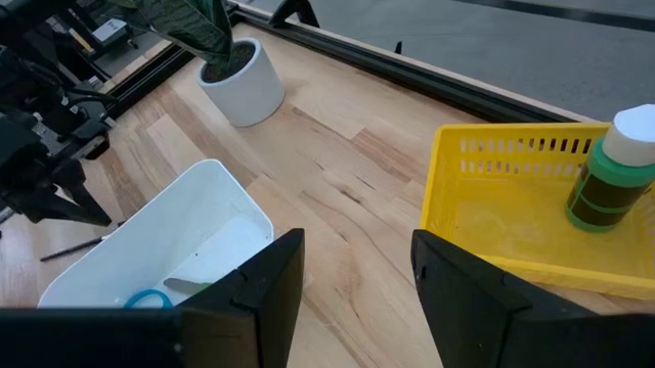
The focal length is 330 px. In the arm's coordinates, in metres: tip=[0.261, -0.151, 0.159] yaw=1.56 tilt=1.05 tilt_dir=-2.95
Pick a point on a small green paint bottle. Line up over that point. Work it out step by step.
Small green paint bottle: pixel (617, 174)
Where the gripper would land: (421, 351)
Error right in the picture: about 0.132 m
Error up in the picture: about 0.070 m
Picture right, in the arm's axes = (cos(yaw), sin(yaw)) = (cos(1.56), sin(1.56)) = (0.011, 1.000)
Picture up, in the arm's axes = (-sin(yaw), cos(yaw)) = (-1.000, 0.011)
Move = error right * picture right + error up * picture up = 0.132 * (0.011, 1.000) + 0.070 * (-1.000, 0.011) = (-0.069, 0.133) m
New position = tip + move = (0.261, -0.151) + (-0.069, 0.133) = (0.192, -0.018) m
Length of the move = sqrt((-0.069)^2 + 0.133^2) = 0.150 m
Already lined up (within 0.02 m)? 0.150 >= 0.02, so no
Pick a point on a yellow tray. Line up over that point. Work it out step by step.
Yellow tray: pixel (506, 167)
Where the gripper would land: (421, 351)
Error right in the picture: about 0.095 m
Error up in the picture: about 0.132 m
Picture right, in the arm's axes = (cos(yaw), sin(yaw)) = (cos(1.56), sin(1.56)) = (0.011, 1.000)
Picture up, in the arm's axes = (-sin(yaw), cos(yaw)) = (-1.000, 0.011)
Move = error right * picture right + error up * picture up = 0.095 * (0.011, 1.000) + 0.132 * (-1.000, 0.011) = (-0.131, 0.096) m
New position = tip + move = (0.261, -0.151) + (-0.131, 0.096) = (0.130, -0.055) m
Length of the move = sqrt((-0.131)^2 + 0.096^2) = 0.162 m
Already lined up (within 0.02 m)? 0.162 >= 0.02, so no
